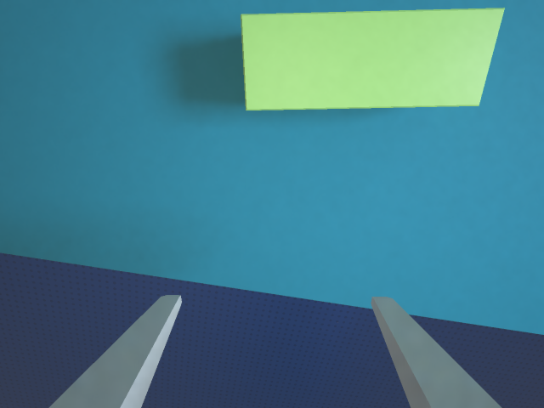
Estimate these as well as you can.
Q1. Which is the more distant of the block at pixel x=367, y=59 and the point at x=398, y=253?
A1. The point at x=398, y=253.

Q2. please estimate depth for the point at x=116, y=154
(in cm)
A2. ~16.6 cm.

Q3. Find the depth of the point at x=408, y=161. (in cm)
A3. ~16.7 cm.

Q4. How far off is the point at x=116, y=154 from the block at pixel x=367, y=59? (in cm)
A4. ~14.7 cm.

Q5. whats closer to the camera the point at x=491, y=225 or the point at x=518, y=128
A5. The point at x=518, y=128.

Q6. Depth of the point at x=51, y=393 from the viewer? (in cm)
A6. ~171.8 cm.

Q7. Estimate how far from the lens the point at x=265, y=359 is. (in cm)
A7. ~158.5 cm.

